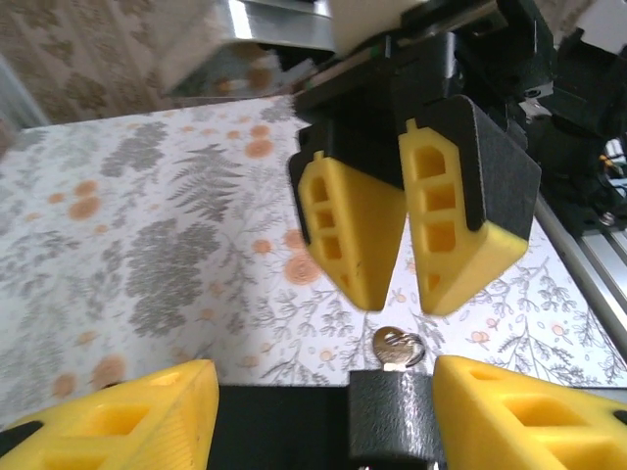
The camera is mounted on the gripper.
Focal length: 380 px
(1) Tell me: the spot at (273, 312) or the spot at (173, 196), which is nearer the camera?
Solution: spot at (273, 312)
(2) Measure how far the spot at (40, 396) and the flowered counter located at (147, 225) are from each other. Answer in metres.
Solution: 0.200
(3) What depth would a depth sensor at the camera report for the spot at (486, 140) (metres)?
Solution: 0.110
